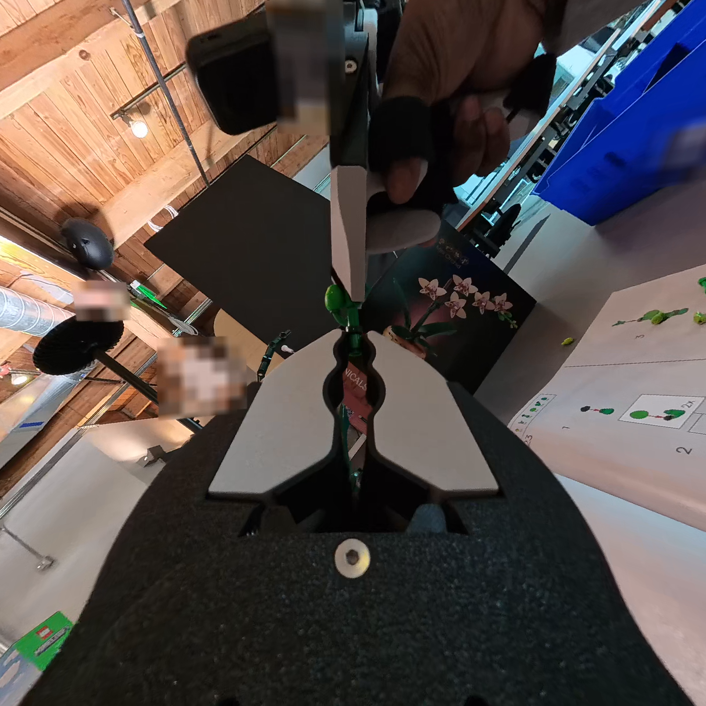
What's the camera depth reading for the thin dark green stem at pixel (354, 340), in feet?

about 0.4 feet

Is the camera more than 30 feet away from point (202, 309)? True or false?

false

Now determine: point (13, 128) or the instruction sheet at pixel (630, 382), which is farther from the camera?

point (13, 128)

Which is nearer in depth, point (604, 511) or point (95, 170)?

point (604, 511)

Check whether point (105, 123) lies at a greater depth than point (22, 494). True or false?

false

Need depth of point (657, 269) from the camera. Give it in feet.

about 0.9 feet

